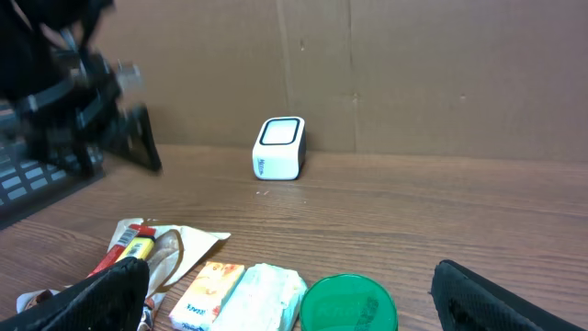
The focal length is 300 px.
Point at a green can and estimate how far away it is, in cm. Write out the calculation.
Location: (347, 303)
Endpoints: (302, 302), (393, 302)
Size in pixels = 393 - 302 = 91 px
Real size ~ 6.2 cm
Distance from the camera = focal length * real size / size in pixels = 300 * 6.2 / 91 = 20.4 cm
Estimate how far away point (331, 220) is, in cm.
43.3
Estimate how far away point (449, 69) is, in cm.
50.9
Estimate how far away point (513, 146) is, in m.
0.520
